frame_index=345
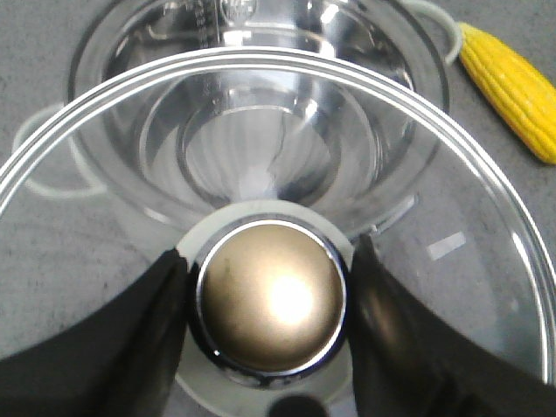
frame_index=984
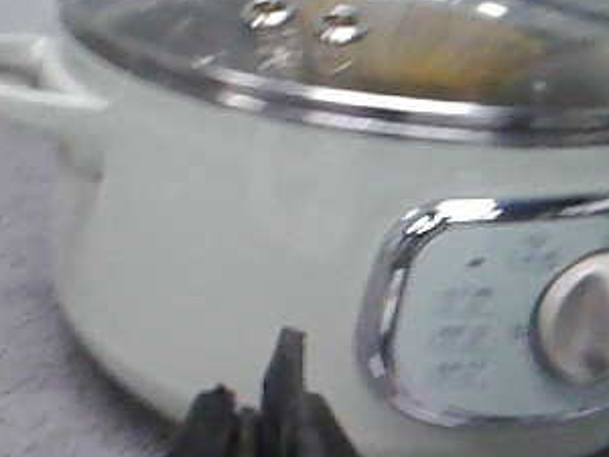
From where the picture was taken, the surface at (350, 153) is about 261 mm away.
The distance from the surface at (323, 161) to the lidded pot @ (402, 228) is 28 mm.
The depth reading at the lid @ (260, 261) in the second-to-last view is 115 mm.
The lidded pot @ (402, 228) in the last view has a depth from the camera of 265 mm.
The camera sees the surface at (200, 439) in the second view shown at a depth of 109 mm.
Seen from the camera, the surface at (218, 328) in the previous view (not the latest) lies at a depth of 109 mm.
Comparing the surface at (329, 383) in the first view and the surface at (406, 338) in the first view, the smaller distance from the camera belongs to the surface at (406, 338) in the first view.
